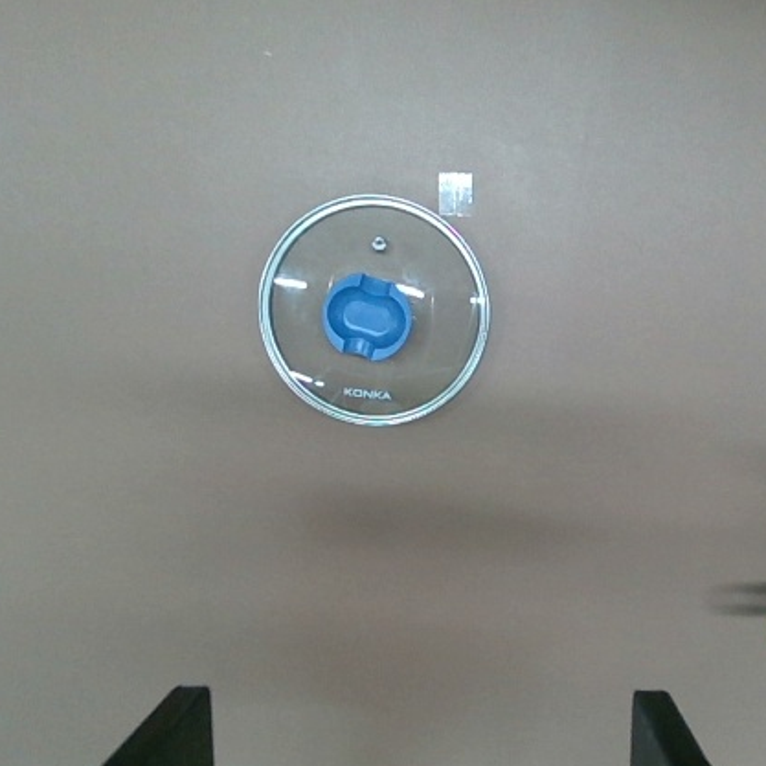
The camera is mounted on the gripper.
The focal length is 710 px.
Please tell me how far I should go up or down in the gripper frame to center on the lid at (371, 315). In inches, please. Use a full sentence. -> The gripper's vertical error to the lid at (371, 315), expressed in its own frame, is 4.5 inches up.
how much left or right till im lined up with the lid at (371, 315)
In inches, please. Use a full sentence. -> I need to move sideways to line up with the lid at (371, 315), and the move is 2.2 inches to the left.
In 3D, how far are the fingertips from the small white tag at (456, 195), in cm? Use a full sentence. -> The distance separating the small white tag at (456, 195) from the fingertips is 43.1 centimetres.
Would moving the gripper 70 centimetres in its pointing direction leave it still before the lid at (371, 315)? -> No.
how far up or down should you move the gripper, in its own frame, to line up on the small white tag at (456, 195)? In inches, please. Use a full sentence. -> For the arm to point straight at the small white tag at (456, 195), its up/down shift in the end effector's frame is 8.1 inches up.
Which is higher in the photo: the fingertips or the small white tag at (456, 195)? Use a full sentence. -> The small white tag at (456, 195) is higher in the photo.
